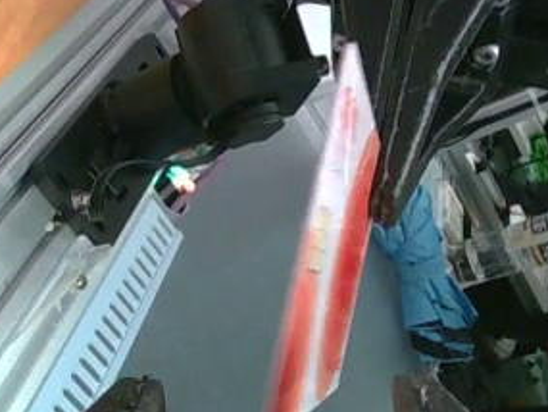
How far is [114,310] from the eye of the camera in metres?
0.459

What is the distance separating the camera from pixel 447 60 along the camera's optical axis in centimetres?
16.3

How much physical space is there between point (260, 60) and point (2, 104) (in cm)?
15.7

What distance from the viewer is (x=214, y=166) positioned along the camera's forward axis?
62.0 centimetres

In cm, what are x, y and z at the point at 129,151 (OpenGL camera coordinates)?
(-9.5, 3.7, -49.7)

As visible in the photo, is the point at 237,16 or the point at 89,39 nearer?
the point at 237,16

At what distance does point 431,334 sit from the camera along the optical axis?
2.732 feet

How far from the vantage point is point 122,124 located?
49.0 centimetres

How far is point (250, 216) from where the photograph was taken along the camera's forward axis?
645 mm

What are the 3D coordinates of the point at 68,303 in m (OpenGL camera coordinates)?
(-0.116, -0.054, -0.428)

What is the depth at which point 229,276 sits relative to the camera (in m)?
0.586

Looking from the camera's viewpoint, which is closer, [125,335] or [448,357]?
[125,335]

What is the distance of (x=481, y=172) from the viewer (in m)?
1.358

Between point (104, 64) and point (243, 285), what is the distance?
0.201 m

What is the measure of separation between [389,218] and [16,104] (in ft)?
1.156

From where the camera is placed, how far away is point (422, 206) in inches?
33.20

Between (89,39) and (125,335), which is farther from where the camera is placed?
(89,39)

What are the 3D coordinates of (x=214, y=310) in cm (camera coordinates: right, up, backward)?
(-4.3, -7.5, -55.3)

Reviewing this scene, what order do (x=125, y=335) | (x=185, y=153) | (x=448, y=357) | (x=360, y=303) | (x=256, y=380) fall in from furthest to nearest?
(x=448, y=357), (x=360, y=303), (x=256, y=380), (x=185, y=153), (x=125, y=335)

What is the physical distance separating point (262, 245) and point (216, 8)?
0.259m

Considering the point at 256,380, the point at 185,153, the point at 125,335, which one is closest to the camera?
the point at 125,335

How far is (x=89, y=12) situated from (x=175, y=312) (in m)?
0.227

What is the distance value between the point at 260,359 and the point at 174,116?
214 mm
